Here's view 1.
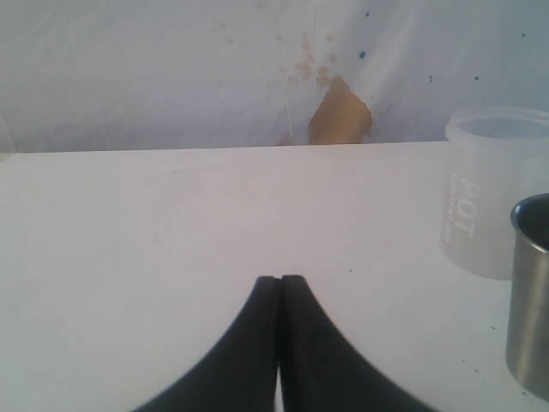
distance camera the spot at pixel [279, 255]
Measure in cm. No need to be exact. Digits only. 45
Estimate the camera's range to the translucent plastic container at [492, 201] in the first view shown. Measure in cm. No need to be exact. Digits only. 37
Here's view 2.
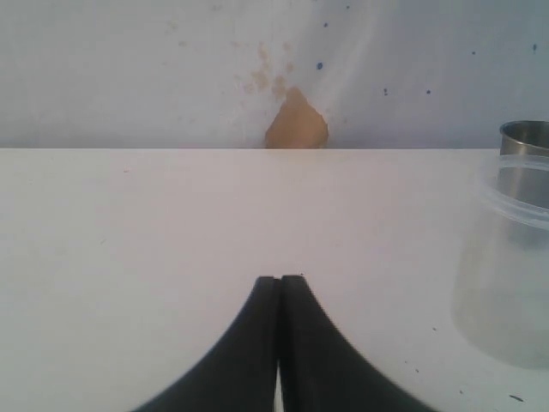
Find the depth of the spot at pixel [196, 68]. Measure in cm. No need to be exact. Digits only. 71
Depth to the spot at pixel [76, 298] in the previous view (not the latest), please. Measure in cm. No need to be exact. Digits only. 40
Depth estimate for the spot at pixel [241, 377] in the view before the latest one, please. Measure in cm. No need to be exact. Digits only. 7
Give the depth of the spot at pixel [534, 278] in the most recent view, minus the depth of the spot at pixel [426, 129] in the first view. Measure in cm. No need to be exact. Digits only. -42
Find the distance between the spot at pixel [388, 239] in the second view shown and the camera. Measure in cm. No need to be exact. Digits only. 49
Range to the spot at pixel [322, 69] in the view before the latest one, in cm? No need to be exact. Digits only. 67
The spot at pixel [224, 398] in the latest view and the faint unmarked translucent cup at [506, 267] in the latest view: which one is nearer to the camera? spot at pixel [224, 398] in the latest view
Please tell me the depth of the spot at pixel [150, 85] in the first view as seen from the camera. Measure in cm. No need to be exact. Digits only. 68
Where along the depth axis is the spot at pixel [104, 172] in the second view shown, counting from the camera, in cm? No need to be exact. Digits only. 66
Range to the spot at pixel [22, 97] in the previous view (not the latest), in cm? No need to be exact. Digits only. 69
